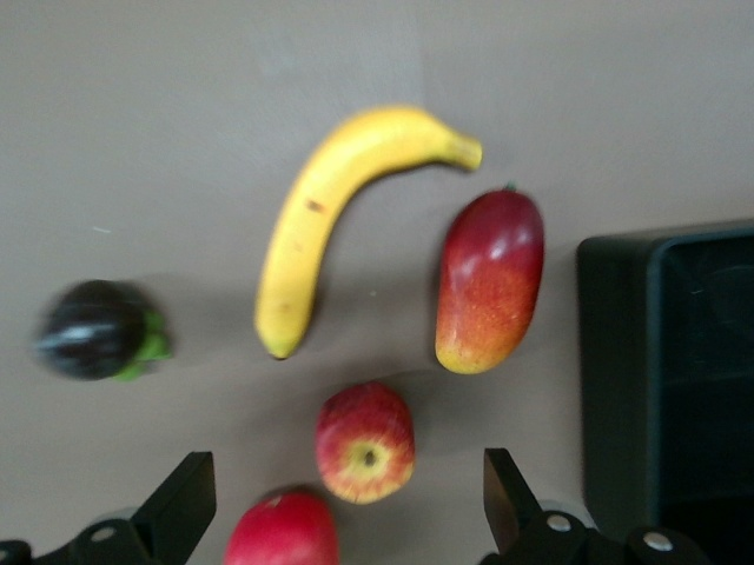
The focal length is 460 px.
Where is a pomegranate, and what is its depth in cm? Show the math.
Position in the image: (279, 531)
Edge pixels: (236, 527), (335, 527)
Span in the image = 335 - 236 = 99 px
True span ≈ 6.8 cm
Depth = focal length · true span / span in the image = 460 · 6.8 / 99 = 31.6 cm
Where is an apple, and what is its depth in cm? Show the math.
Position in the image: (366, 441)
Edge pixels: (314, 452), (413, 435)
Span in the image = √((413 - 314)² + (452 - 435)²) = 100 px
True span ≈ 6.2 cm
Depth = focal length · true span / span in the image = 460 · 6.2 / 100 = 28.5 cm
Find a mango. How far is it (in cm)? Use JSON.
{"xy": [489, 283], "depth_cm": 26.8}
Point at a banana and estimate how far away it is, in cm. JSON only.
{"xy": [329, 212], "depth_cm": 27.6}
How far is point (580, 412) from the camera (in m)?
0.350
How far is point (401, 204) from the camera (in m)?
0.311
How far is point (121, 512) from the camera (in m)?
0.343
